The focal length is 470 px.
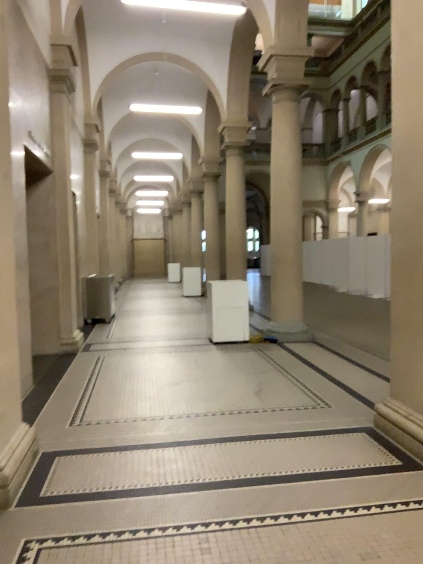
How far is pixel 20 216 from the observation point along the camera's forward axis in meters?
3.29

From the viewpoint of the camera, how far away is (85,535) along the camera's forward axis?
2504 mm

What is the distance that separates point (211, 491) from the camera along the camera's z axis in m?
2.94

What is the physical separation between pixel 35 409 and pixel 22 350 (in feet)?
3.98

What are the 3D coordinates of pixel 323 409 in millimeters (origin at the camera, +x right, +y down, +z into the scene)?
(1022, 1186, 4340)

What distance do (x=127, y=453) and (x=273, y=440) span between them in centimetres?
112

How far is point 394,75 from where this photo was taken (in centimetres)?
361

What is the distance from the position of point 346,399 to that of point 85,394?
2.63 meters

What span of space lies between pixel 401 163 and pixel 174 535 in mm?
2993

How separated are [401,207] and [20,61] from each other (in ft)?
10.2

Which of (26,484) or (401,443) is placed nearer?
(26,484)

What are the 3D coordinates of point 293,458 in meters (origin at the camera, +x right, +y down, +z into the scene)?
(0.57, 1.27, 3.37)

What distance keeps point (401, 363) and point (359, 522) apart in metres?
1.46

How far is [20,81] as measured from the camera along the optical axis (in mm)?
3639

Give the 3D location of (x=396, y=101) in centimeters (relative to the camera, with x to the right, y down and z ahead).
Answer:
(141, -137, 363)

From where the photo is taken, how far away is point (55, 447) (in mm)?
3662

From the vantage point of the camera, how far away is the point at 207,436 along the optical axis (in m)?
3.82

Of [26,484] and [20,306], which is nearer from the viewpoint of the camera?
[26,484]

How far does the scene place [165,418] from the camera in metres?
4.24

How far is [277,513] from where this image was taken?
2670mm
